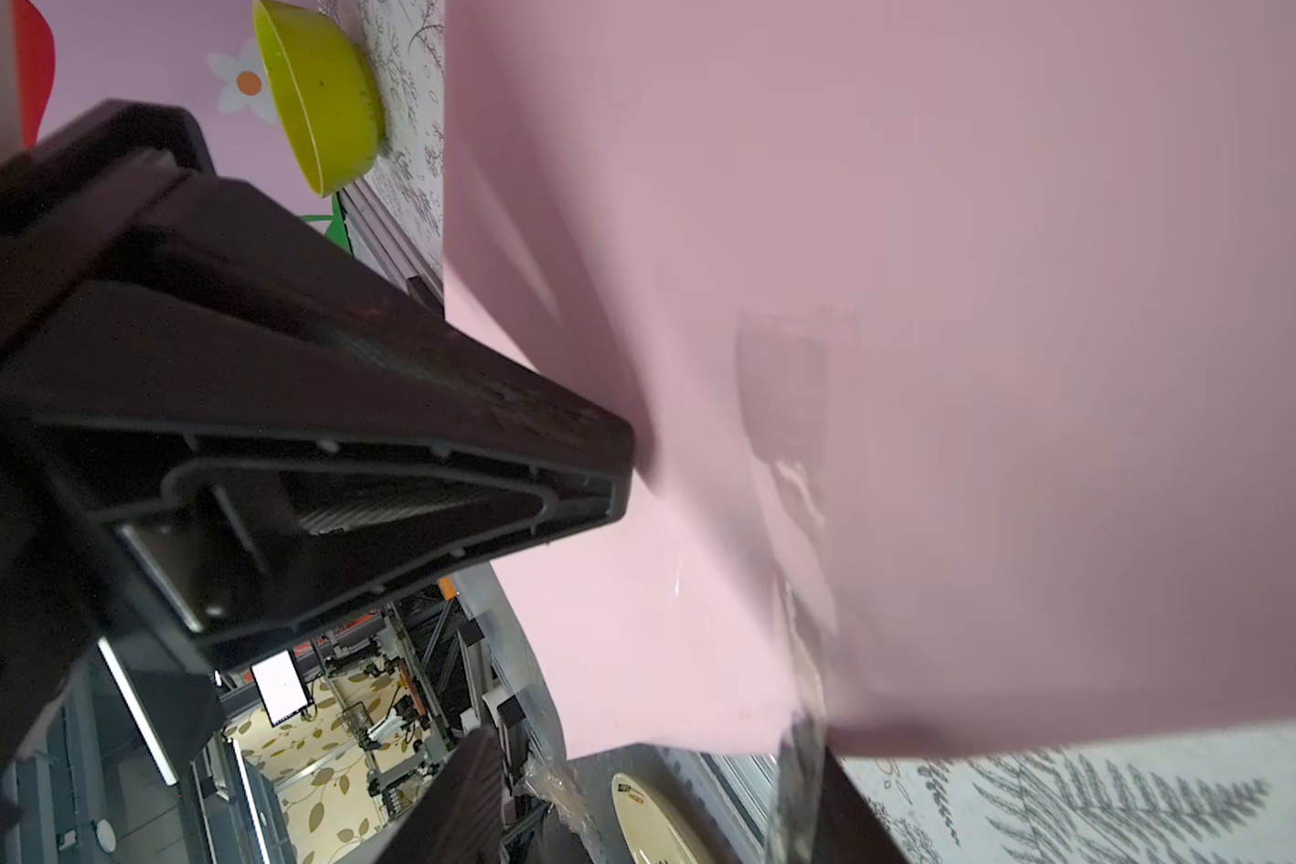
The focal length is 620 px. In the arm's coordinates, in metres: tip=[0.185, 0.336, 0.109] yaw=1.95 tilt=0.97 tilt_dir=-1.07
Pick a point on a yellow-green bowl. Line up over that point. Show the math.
Yellow-green bowl: at (324, 99)
Where the gripper would land: (740, 687)
Offset right in the image: about -0.414 m
Offset up in the image: about 0.042 m
Image right, in the arm's axes = (cos(yaw), sin(yaw)) = (cos(1.95), sin(1.95)) = (-0.370, 0.929)
Image up, in the arm's axes = (-sin(yaw), cos(yaw)) = (-0.929, -0.370)
Move = offset right * image right + offset up * image up = -0.414 * (-0.370, 0.929) + 0.042 * (-0.929, -0.370) = (0.114, -0.400) m
Goal = tip + move = (0.185, 0.336) + (0.114, -0.400) = (0.299, -0.064) m
Length of the move = sqrt(0.114^2 + (-0.400)^2) = 0.416 m
Lined up to begin with (within 0.02 m)? 0.416 >= 0.02, so no
